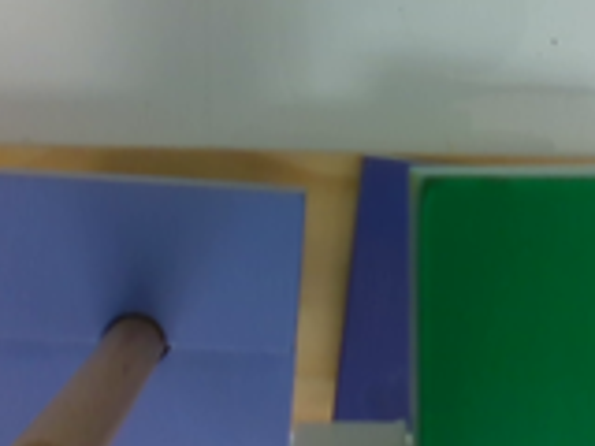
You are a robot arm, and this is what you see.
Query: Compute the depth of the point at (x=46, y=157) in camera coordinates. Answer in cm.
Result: around 35.8 cm
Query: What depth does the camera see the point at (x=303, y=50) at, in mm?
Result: around 363 mm
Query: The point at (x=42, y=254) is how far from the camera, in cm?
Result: around 27.9 cm
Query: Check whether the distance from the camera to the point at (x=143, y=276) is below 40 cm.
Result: yes
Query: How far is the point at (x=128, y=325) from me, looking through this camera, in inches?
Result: around 10.7 in
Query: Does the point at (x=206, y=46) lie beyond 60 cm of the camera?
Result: no
